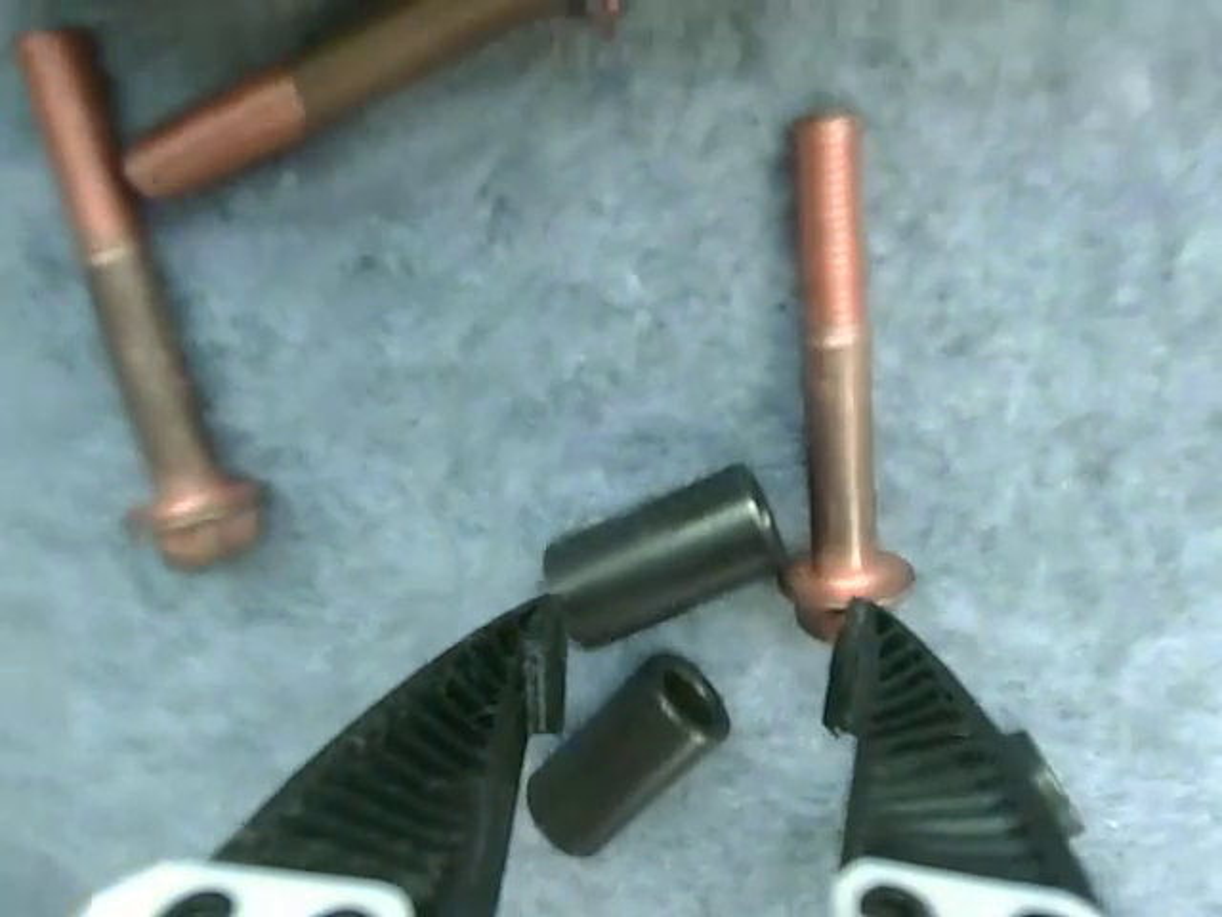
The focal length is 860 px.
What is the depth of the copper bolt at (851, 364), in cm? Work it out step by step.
Physical size ≈ 6.8 cm
Opposite edges: (851, 117), (851, 597)
Apparent size = 597 - 117 = 480 px
Depth = focal length * physical size / apparent size = 860 * 6.8 / 480 = 12.2 cm
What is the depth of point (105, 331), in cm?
12.4
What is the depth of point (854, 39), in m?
0.11
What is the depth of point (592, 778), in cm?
14.2
